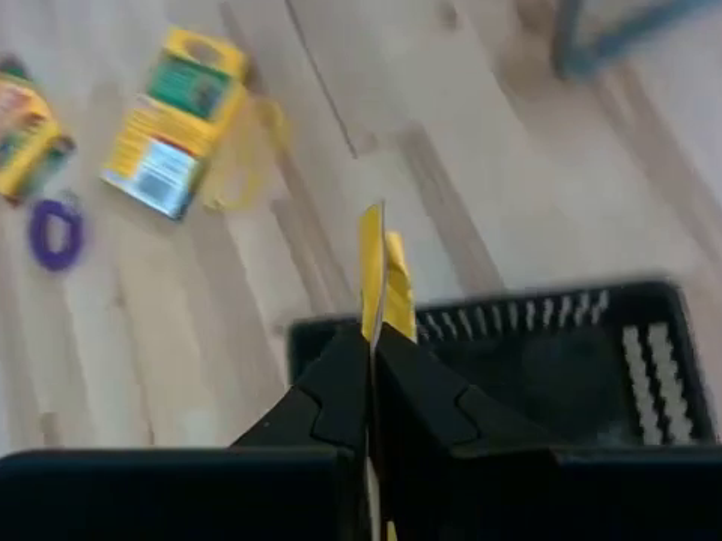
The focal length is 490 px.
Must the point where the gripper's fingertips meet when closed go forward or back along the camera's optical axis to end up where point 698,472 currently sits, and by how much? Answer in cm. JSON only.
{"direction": "back", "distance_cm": 7.4}

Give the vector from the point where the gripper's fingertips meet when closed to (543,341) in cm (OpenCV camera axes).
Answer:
(8.2, 1.5, 12.6)

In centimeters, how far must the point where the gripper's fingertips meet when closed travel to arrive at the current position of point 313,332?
11.3

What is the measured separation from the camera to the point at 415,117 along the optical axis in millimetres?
276

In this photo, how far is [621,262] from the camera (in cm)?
23.7

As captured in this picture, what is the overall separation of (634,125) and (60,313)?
1.191 feet

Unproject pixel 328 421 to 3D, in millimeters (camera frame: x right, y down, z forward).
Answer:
(-4, 20, 64)

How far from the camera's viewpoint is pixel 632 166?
0.242 metres

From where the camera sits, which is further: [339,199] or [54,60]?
[54,60]

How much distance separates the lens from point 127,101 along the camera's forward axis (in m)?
0.338

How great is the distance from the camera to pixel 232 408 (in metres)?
0.279

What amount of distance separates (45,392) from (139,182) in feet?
0.516

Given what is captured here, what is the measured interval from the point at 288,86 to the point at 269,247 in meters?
0.102

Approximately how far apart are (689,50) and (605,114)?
0.154 ft

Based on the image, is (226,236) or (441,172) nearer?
(441,172)

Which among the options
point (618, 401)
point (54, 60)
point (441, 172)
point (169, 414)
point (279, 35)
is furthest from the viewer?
point (54, 60)

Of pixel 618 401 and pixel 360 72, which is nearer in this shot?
pixel 618 401

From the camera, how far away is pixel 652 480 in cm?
3.6

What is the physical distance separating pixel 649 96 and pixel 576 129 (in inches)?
1.38

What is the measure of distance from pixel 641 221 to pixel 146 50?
332 mm

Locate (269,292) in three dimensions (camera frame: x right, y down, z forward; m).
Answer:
(-0.054, 0.013, 0.284)

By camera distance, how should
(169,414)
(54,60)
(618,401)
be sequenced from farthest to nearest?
1. (54,60)
2. (169,414)
3. (618,401)

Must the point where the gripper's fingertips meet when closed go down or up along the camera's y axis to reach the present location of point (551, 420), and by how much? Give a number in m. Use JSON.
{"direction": "down", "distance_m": 0.050}

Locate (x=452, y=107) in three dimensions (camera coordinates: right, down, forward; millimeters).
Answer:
(49, -89, 271)

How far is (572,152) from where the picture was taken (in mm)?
250

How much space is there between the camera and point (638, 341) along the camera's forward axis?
0.663 feet

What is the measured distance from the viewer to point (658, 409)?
0.202 m
